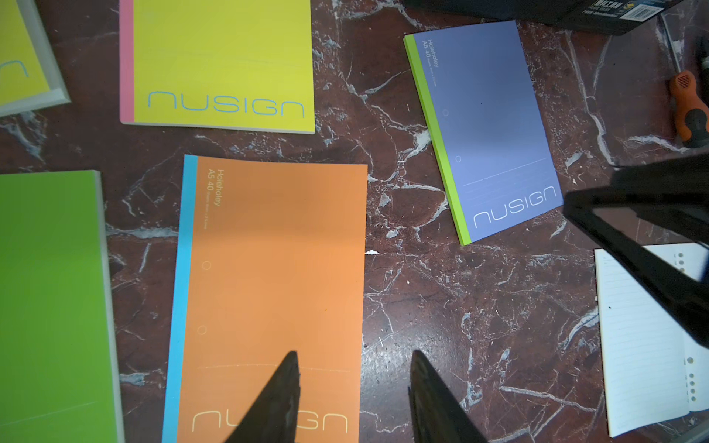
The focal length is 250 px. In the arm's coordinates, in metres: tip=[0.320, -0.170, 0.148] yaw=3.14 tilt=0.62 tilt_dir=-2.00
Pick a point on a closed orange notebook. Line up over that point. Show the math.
Closed orange notebook: at (269, 268)
Going straight down, the gripper lands at: (314, 299)
Gap right in the picture: about -0.036 m
Gap up in the picture: about 0.023 m
Picture right, in the arm's axes = (cos(yaw), sin(yaw)) = (cos(3.14), sin(3.14)) = (-1.000, 0.002)
Picture up, in the arm's axes = (-sin(yaw), cos(yaw)) = (-0.002, -1.000)
Move = gap right * picture right + gap up * picture up = -0.036 * (-1.000, 0.002) + 0.023 * (-0.002, -1.000) = (0.036, -0.023) m
Goal = tip + move = (0.320, -0.170) + (0.036, -0.023) = (0.356, -0.193) m
Length of the move = sqrt(0.036^2 + (-0.023)^2) = 0.043 m
Lined up before the move (within 0.02 m)? 0.043 >= 0.02, so no
